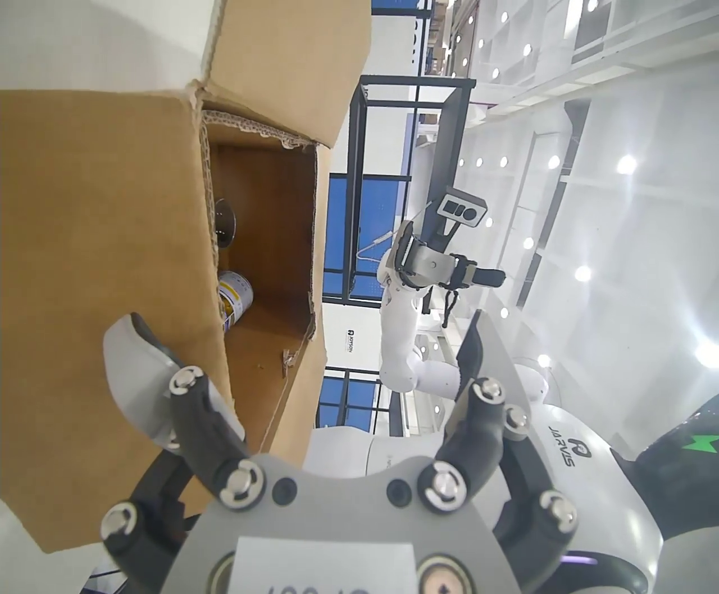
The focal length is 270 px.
Prompt: How far away from the viewer does the spot at (292, 310) sit? Round it. Spell it out.
Response: thirty-seven centimetres

Prompt: Identify whichever of the spot at (408, 102) and the spot at (560, 162) lies farther from the camera.
Response: the spot at (560, 162)

Prompt: Roughly how far is the spot at (560, 162) from the spot at (435, 444) in the actual scene? Round it. Spell it out.
Response: five hundred thirty-six centimetres

